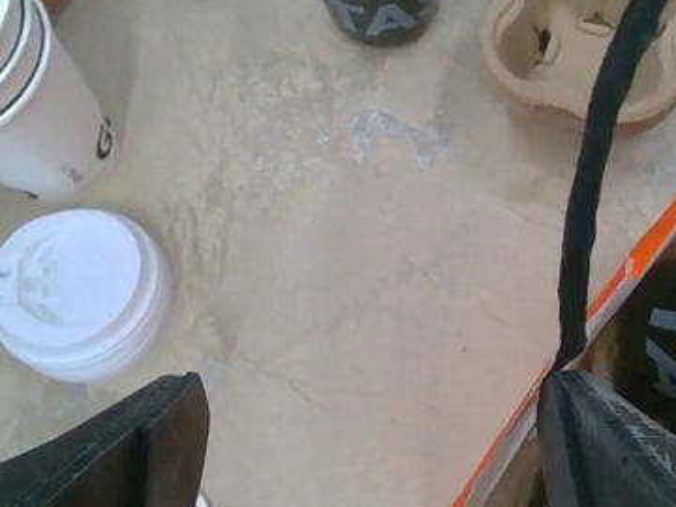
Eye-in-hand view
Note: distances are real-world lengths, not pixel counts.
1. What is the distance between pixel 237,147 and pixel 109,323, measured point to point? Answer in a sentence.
Pixel 109,323 lies at a distance from pixel 237,147 of about 0.12 metres.
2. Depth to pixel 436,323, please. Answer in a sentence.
In this image, the depth of pixel 436,323 is roughly 0.42 metres.
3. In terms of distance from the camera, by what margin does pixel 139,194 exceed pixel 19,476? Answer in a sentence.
The distance from the camera to pixel 139,194 exceeds that to pixel 19,476 by 0.36 metres.
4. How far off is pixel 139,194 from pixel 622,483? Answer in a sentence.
Pixel 622,483 and pixel 139,194 sit about 0.39 metres from each other.
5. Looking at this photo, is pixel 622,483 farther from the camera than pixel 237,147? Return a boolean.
False
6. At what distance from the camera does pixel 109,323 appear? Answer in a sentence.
The camera is separated from pixel 109,323 by 0.41 metres.
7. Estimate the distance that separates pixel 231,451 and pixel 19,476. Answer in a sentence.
Measured point to point, pixel 231,451 and pixel 19,476 are 0.32 metres apart.
